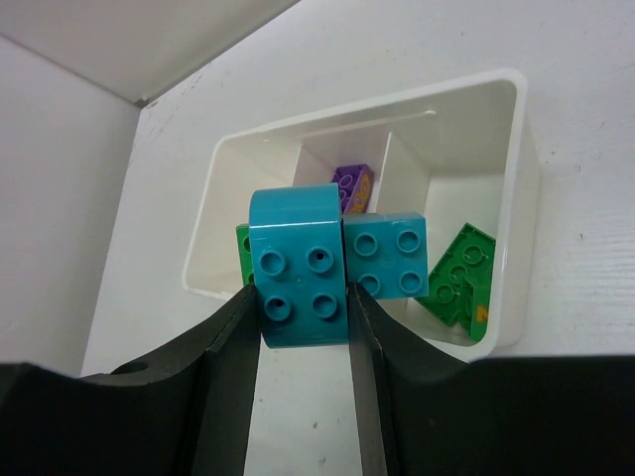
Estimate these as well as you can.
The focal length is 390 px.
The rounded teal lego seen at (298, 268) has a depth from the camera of 13.3 cm.
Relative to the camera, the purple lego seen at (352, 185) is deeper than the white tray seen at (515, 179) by 15.2 cm.
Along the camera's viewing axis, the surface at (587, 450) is 2.9 cm out.
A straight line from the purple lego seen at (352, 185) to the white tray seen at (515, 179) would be 16.5 cm long.
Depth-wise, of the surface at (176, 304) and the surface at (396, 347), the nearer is the surface at (396, 347).
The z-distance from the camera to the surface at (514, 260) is 18.7 cm.
